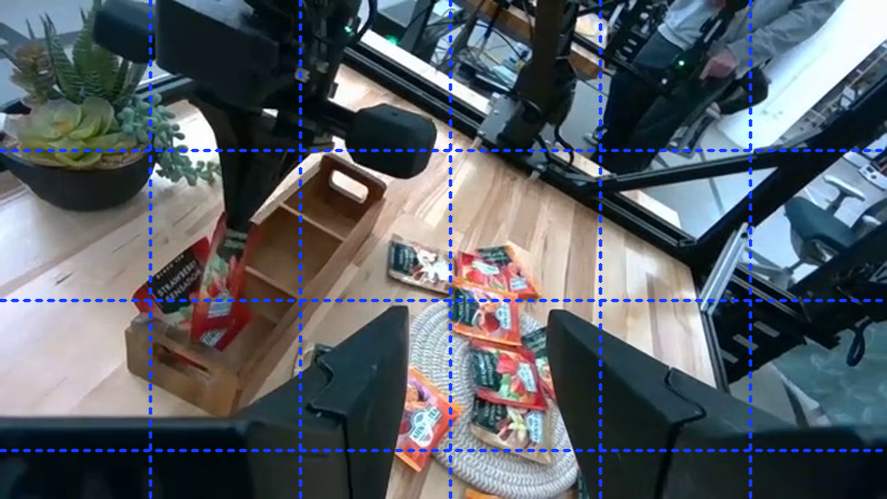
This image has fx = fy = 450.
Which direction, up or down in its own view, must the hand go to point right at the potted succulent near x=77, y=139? Up
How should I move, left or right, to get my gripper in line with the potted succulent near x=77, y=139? Left
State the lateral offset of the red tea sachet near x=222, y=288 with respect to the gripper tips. 15.6 cm left
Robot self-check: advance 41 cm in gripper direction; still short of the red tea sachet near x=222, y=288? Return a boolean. False
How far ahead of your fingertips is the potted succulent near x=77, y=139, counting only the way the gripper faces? 22.0 cm
